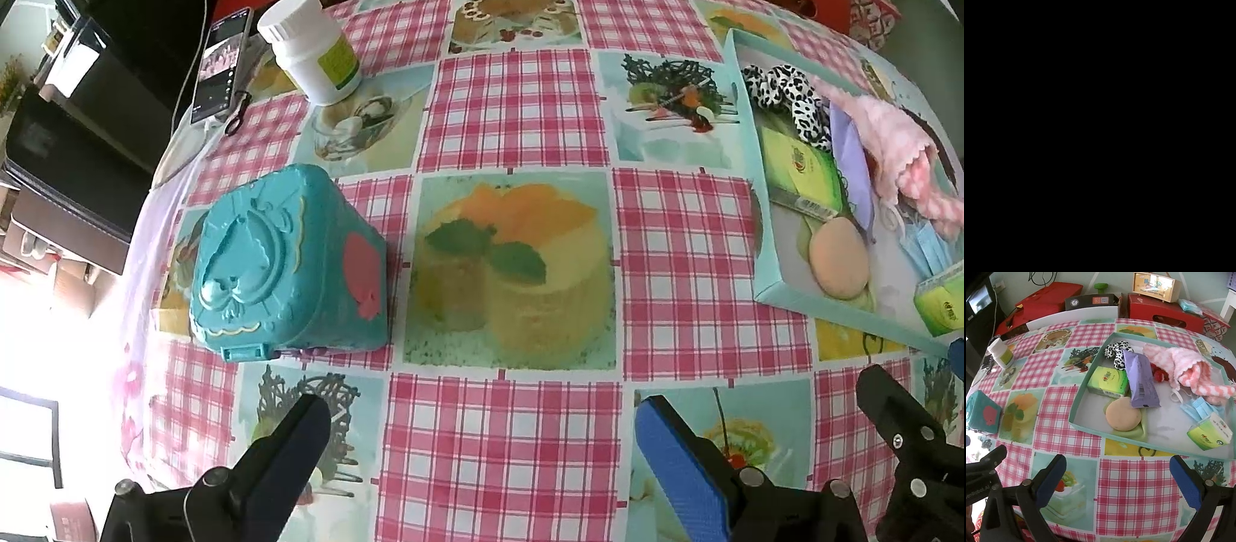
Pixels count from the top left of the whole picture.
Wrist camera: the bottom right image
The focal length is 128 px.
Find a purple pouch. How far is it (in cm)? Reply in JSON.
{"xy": [1140, 380], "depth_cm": 17.3}
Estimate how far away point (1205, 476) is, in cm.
15.9
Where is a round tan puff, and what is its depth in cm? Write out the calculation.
Pixel: (1122, 414)
Edge pixels: (1111, 401), (1133, 428)
Apparent span = √((1133 − 1111)² + (428 − 401)²) = 35 px
Actual span ≈ 5.1 cm
Depth = focal length × actual span ÷ apparent span = 128 × 5.1 ÷ 35 = 18.7 cm
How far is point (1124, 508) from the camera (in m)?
0.147
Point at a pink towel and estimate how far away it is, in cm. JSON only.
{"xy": [1186, 365], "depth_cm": 17.6}
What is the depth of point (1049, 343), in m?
0.289
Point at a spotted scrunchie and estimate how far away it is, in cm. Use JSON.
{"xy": [1116, 352], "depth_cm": 20.4}
